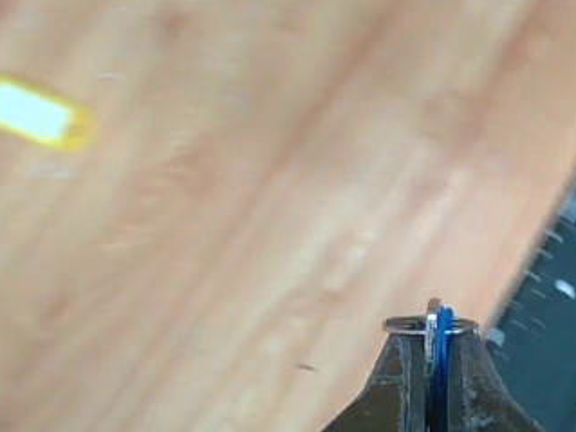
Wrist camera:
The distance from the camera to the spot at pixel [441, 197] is 37.7 cm.
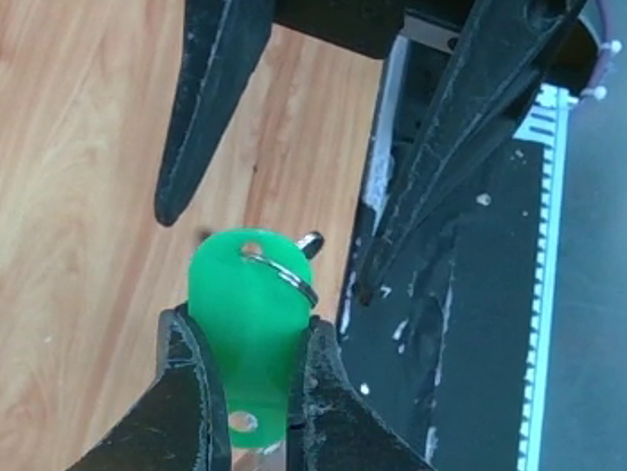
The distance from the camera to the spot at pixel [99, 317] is 44.6 cm.
